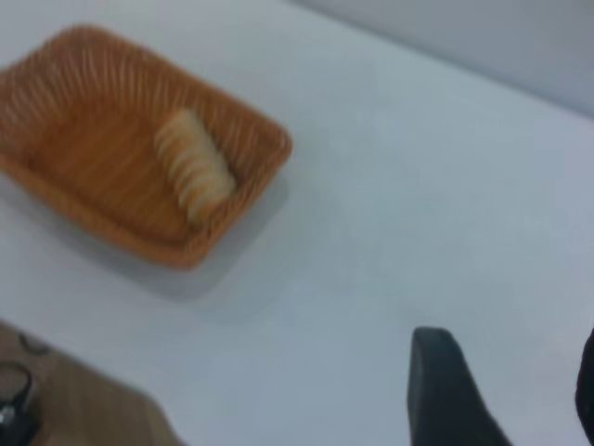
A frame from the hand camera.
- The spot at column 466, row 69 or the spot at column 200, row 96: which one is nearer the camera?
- I'd say the spot at column 200, row 96.
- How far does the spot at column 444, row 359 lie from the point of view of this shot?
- Maybe 107 mm.
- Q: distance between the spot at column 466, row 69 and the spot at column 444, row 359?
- My estimate is 739 mm.
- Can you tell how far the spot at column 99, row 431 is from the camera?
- Maybe 1315 mm.
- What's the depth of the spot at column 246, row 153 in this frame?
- 614 mm from the camera.
